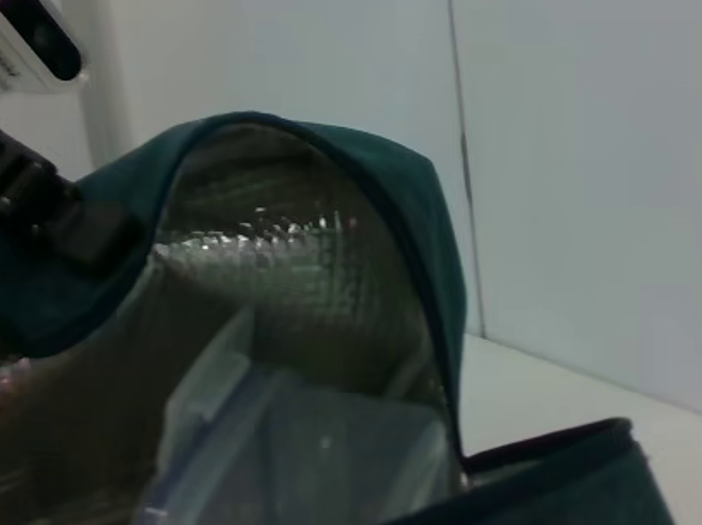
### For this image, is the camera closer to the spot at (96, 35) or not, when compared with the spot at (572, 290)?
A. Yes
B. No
B

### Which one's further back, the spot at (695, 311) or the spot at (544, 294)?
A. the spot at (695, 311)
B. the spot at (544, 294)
B

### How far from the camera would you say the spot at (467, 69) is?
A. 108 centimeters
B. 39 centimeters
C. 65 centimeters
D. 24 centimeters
C

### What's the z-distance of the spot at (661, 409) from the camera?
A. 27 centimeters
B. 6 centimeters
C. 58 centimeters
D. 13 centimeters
C

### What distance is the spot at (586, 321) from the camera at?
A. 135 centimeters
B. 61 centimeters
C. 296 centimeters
B

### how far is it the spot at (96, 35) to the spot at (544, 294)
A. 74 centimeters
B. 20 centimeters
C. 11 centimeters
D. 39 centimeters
A

